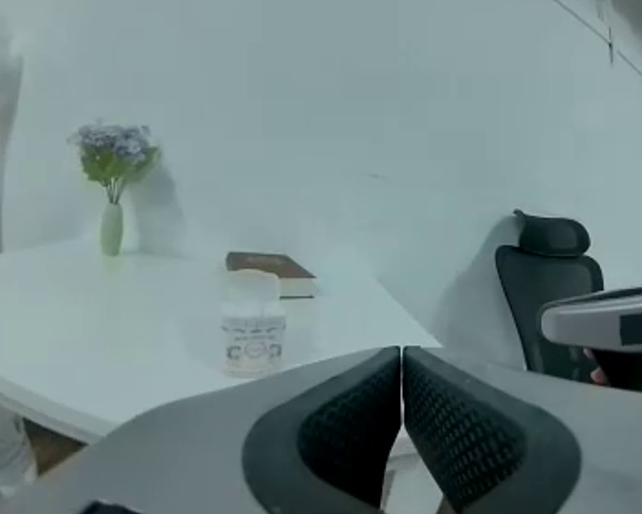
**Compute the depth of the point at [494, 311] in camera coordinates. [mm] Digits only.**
948

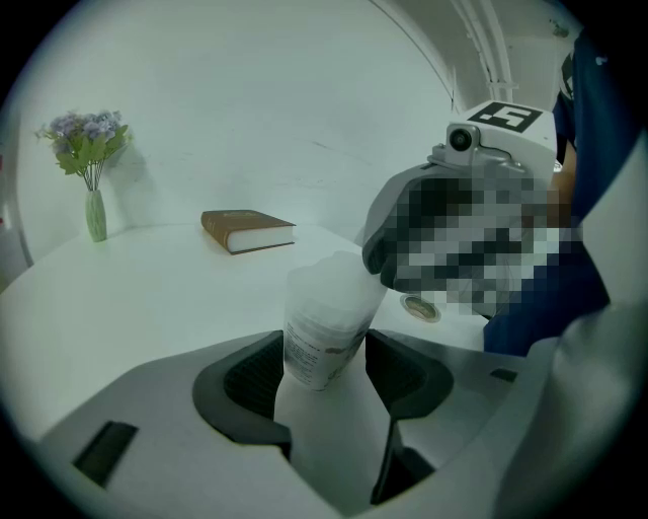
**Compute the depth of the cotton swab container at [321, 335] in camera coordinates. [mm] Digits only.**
63

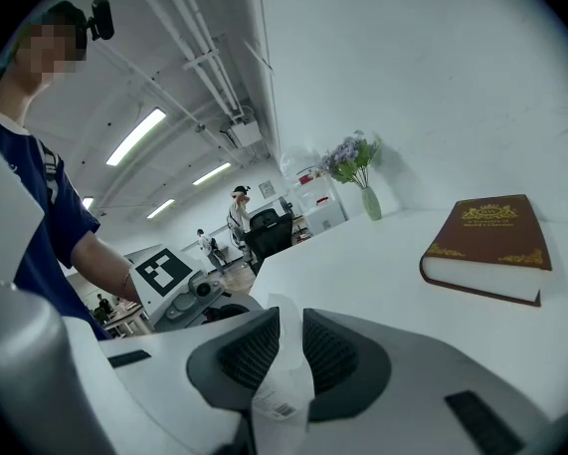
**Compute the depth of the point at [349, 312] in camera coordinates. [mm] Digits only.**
201

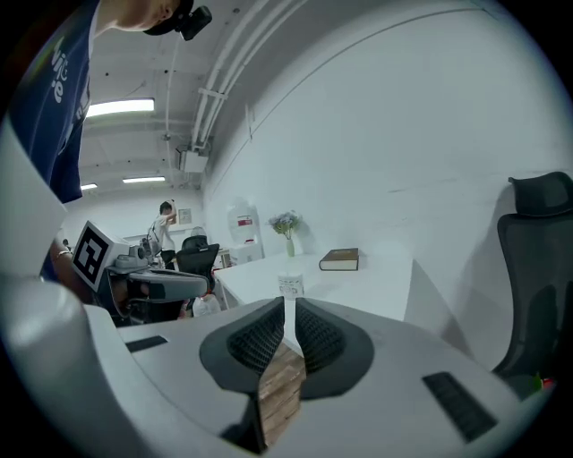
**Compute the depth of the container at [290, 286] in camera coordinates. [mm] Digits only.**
371

